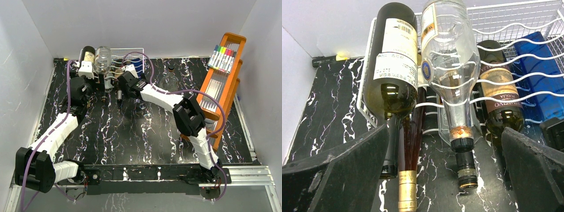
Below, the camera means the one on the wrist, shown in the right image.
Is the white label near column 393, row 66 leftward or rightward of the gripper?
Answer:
That's left.
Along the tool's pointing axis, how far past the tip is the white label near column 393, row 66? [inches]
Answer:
It's 4.9 inches.
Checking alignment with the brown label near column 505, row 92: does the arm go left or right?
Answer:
Easy: right.
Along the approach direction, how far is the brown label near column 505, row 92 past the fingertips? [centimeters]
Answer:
15.8 centimeters from the fingertips.
